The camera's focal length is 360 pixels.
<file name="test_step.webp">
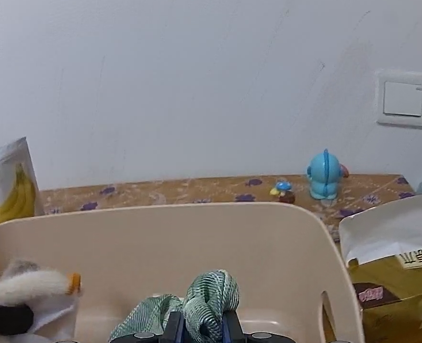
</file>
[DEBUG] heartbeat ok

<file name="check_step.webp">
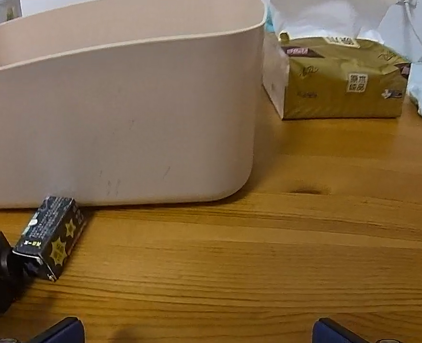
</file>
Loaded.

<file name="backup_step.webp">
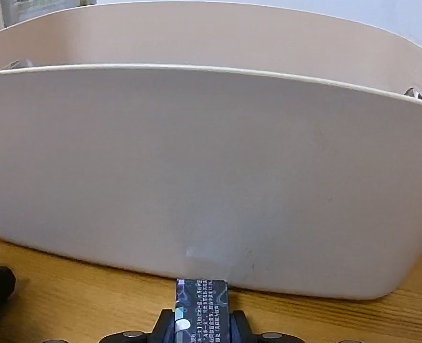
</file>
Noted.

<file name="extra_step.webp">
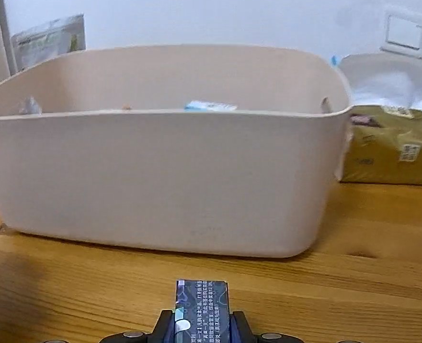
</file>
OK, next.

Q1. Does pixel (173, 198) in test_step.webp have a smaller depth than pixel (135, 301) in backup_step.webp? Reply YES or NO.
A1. NO.

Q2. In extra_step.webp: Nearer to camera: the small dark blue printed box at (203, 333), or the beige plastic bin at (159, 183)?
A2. The small dark blue printed box.

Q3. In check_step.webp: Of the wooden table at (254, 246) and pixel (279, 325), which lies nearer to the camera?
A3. Pixel (279, 325).

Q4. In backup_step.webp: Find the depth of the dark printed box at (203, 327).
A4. 0.12 m.

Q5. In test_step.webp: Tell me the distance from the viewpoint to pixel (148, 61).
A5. 0.54 m.

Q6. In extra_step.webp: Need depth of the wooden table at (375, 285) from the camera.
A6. 0.23 m.

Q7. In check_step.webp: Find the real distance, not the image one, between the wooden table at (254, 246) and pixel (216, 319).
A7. 0.06 m.

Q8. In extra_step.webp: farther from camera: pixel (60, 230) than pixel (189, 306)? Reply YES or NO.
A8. YES.

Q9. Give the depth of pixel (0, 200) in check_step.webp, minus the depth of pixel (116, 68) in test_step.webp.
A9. -0.31 m.

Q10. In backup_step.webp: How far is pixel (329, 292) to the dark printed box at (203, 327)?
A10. 0.08 m.

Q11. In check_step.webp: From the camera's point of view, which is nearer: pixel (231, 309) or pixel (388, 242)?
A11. Pixel (231, 309).

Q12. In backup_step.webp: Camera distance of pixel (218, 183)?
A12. 0.13 m.

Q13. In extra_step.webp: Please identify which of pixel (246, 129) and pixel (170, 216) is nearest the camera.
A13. Pixel (246, 129).

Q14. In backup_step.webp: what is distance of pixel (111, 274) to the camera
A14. 0.19 m.

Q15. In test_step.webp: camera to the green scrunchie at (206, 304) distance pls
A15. 0.12 m.

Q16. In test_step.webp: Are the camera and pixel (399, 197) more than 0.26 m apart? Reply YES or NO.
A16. YES.

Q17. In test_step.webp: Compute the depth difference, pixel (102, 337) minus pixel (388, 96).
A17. -0.21 m.

